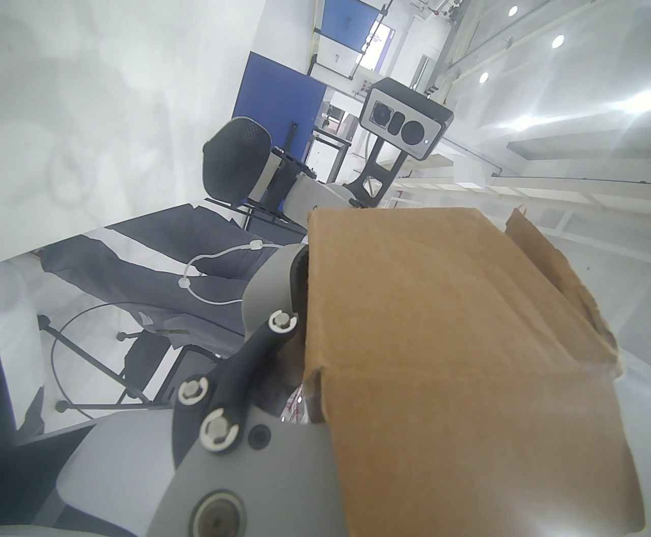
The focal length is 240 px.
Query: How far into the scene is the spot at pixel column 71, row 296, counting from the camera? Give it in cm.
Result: Roughly 111.1 cm from the viewpoint.
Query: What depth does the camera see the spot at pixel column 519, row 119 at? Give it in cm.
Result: Its depth is about 416.7 cm.
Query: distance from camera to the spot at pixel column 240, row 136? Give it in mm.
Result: Looks like 160 mm.
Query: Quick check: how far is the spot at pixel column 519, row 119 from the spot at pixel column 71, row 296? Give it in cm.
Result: Estimated: 643.5 cm.
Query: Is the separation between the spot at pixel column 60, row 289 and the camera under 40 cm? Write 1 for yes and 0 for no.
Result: 0
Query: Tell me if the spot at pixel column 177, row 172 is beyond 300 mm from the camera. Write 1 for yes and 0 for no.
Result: 1
